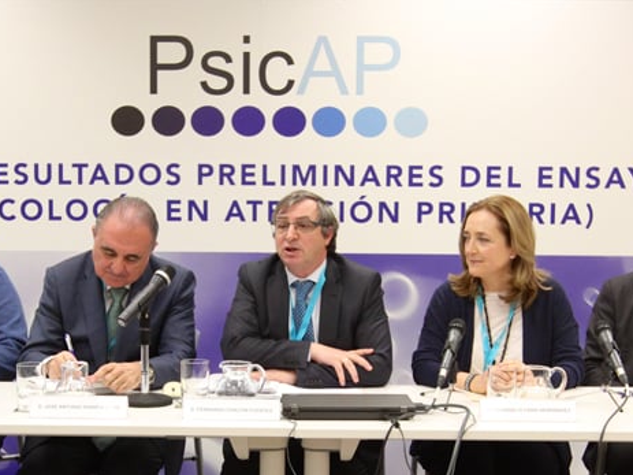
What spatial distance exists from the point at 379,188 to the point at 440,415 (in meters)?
1.73

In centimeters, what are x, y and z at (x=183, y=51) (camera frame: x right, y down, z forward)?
(-60, -84, 419)

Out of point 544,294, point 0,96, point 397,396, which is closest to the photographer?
point 397,396

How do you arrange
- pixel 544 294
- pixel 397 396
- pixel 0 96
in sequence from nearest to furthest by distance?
1. pixel 397 396
2. pixel 544 294
3. pixel 0 96

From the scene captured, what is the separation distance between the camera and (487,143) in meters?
4.26

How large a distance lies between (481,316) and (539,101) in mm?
1344

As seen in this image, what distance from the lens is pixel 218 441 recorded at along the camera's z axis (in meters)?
4.40

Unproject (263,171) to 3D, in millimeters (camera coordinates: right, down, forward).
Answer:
(-245, -301, 4260)

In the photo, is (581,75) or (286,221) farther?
(581,75)

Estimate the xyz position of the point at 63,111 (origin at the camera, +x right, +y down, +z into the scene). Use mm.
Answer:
(-1151, -572, 4193)

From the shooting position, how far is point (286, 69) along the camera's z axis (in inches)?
166

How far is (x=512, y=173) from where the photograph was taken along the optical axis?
4.26 metres

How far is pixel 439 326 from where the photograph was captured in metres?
3.34

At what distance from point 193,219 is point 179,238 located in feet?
0.36

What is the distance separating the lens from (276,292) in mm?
3417

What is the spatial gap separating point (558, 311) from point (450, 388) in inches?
20.7

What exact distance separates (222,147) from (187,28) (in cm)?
56

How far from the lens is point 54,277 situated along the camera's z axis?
3.36 m

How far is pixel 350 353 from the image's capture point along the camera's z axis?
322 cm

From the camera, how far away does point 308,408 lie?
2606 millimetres

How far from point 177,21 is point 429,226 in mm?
1482

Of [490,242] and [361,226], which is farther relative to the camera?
[361,226]

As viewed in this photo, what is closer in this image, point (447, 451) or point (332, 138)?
point (447, 451)
